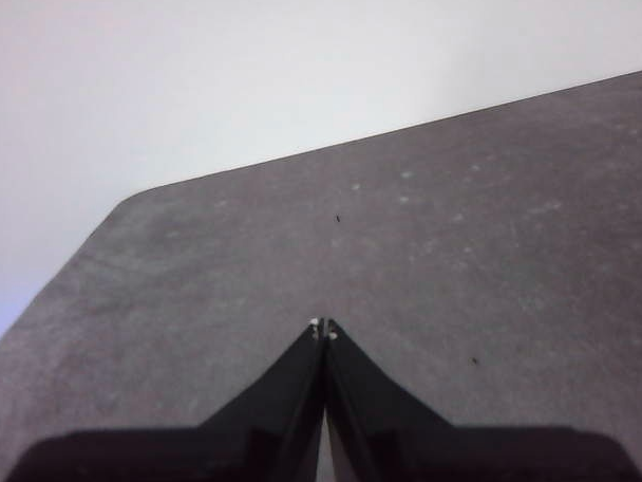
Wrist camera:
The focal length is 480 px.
> Estimate how far from the lens point (435, 357) is.
0.315 m
> What is the depth value of point (72, 409)?
0.360 m
> How far back from the lens is point (313, 21)?
0.686 m
> How far does the camera sit from point (465, 322)?
0.338 m
> Of the two, point (2, 182) and point (385, 262), which is closest to the camera?
point (385, 262)
